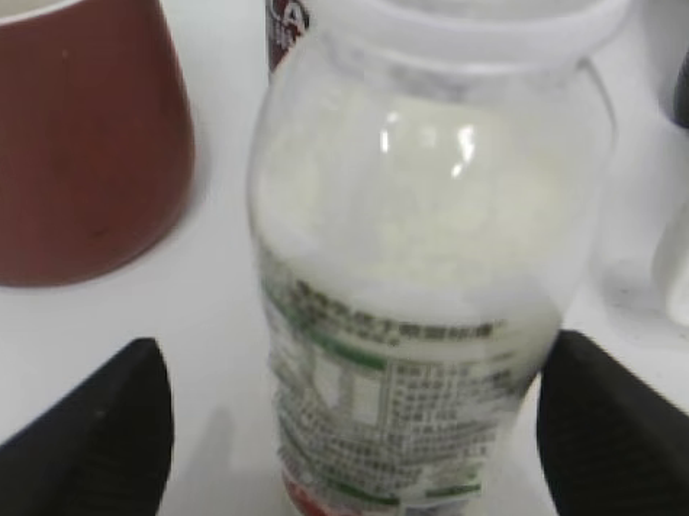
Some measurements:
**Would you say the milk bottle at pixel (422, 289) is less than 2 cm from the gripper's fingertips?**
No

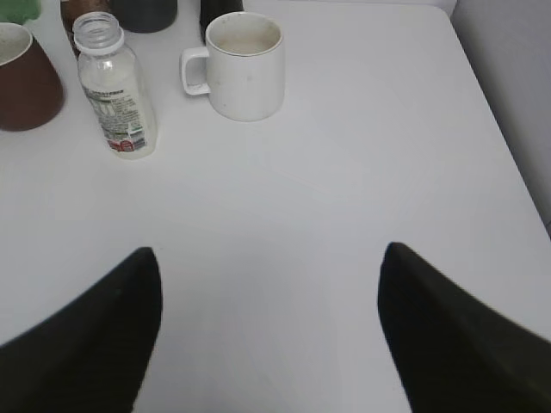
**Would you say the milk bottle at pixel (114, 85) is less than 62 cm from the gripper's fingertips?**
Yes

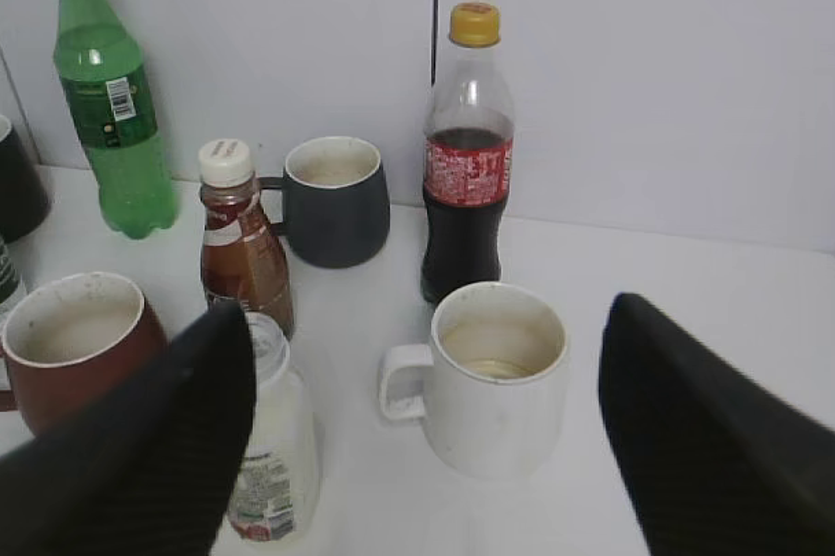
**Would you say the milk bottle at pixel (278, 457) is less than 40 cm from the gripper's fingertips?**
Yes

